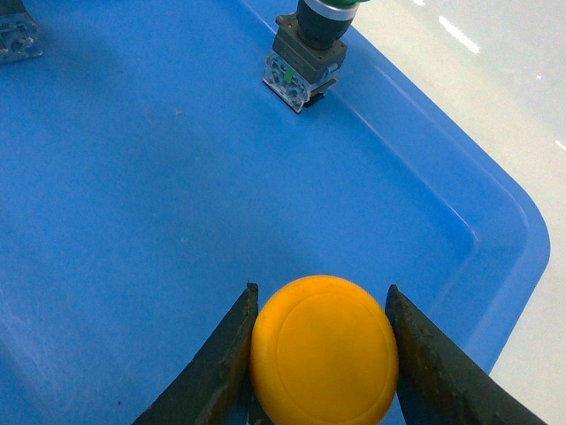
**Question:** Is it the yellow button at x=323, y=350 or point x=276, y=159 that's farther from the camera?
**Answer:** point x=276, y=159

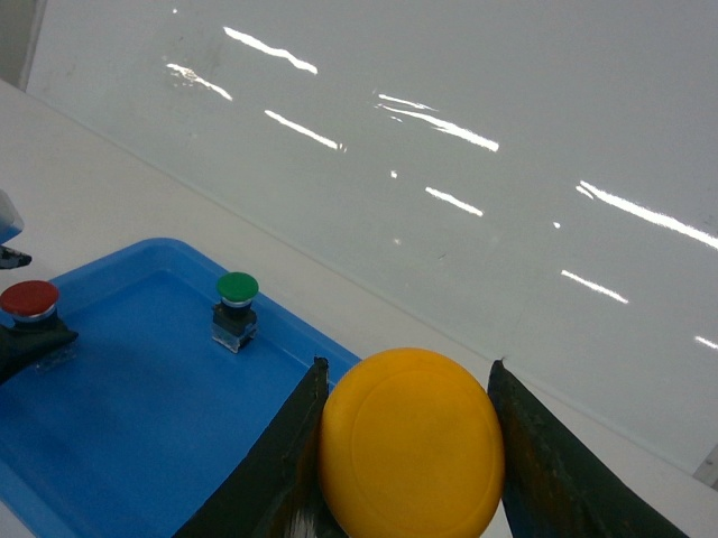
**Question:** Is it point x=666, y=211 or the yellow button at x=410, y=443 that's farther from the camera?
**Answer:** point x=666, y=211

